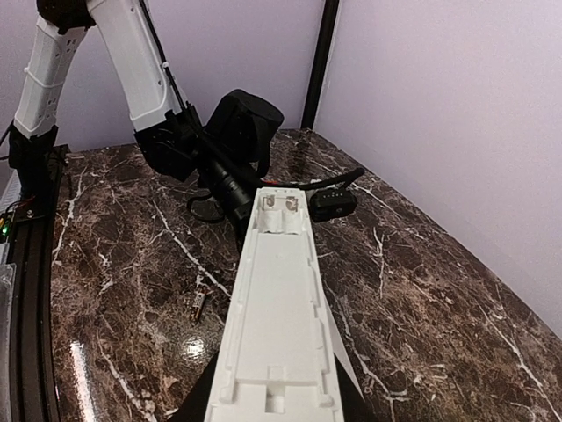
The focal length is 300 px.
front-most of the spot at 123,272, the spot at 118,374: The spot at 118,374
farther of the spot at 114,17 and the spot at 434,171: The spot at 434,171
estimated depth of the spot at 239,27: 67 centimeters
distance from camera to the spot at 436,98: 56 centimeters
